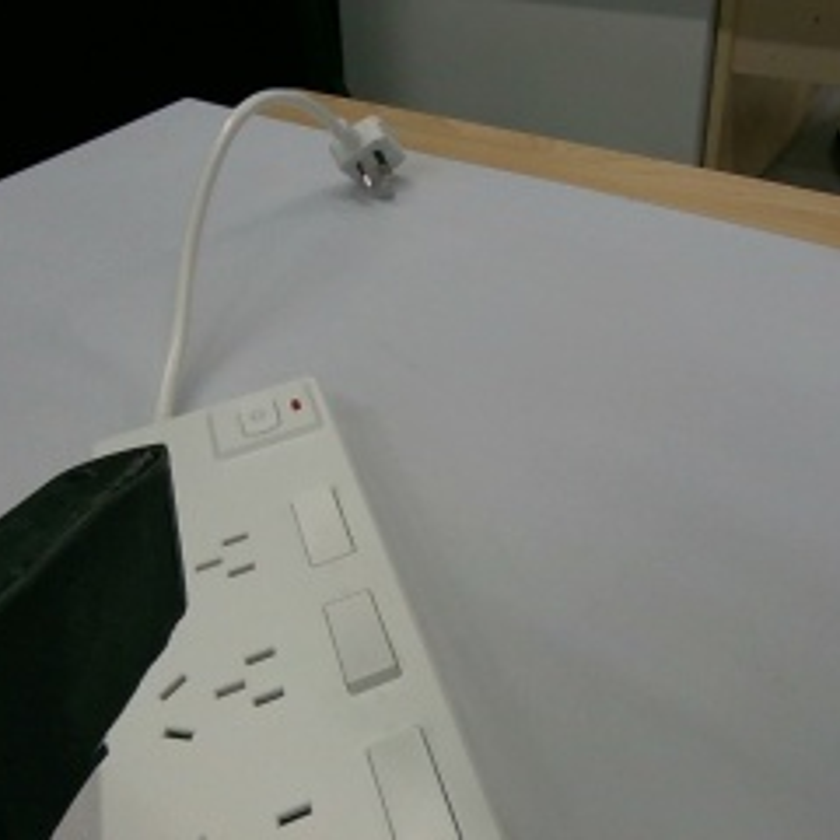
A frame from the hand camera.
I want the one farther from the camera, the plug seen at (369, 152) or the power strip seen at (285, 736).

The plug lies farther out.

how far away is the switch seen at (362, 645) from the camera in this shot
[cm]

20 cm, roughly.

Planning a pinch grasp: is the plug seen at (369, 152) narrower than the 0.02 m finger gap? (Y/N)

N

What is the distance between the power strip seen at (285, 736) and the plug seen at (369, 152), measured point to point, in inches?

13 in

